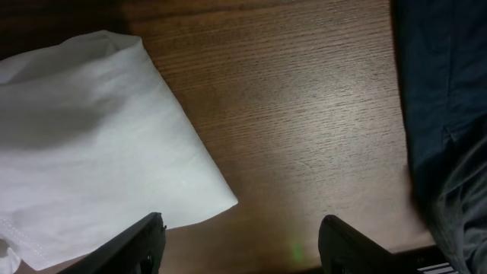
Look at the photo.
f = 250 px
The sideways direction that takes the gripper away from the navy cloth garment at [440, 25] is left.
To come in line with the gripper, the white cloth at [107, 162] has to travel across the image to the right.
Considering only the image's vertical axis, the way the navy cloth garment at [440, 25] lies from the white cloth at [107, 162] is up.
